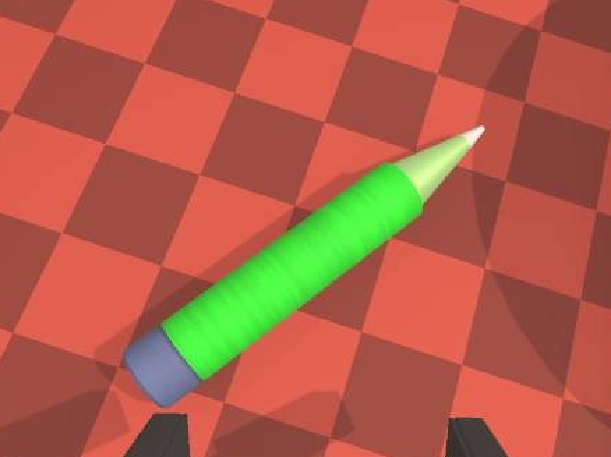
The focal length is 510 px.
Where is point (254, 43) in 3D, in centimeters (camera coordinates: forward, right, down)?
(16.5, -1.6, -5.7)

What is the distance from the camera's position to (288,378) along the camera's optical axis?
132 millimetres

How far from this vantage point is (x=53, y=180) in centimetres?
14.6

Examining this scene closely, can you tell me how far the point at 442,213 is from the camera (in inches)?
5.87

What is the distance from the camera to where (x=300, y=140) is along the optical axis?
0.507ft

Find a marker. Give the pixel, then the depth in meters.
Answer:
(288, 273), 0.123 meters

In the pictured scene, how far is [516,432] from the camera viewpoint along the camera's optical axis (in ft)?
0.426

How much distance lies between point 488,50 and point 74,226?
0.452 feet

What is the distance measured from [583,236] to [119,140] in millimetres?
139

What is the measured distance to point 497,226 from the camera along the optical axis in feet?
0.488

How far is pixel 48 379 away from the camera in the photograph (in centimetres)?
12.9

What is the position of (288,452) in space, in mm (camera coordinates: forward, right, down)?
(126, -4, 57)

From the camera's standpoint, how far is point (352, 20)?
0.557 ft
